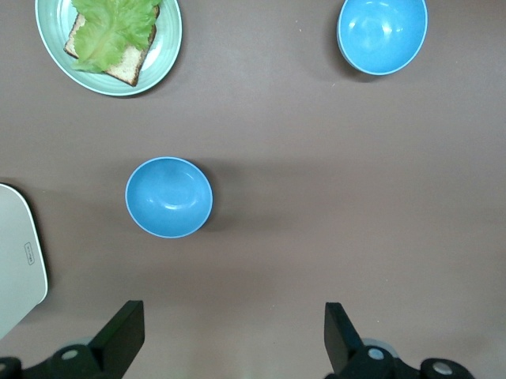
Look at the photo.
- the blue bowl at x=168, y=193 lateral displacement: Left 14.0cm
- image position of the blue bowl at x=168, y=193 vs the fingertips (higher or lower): Higher
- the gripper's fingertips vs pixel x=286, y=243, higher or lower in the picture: Lower
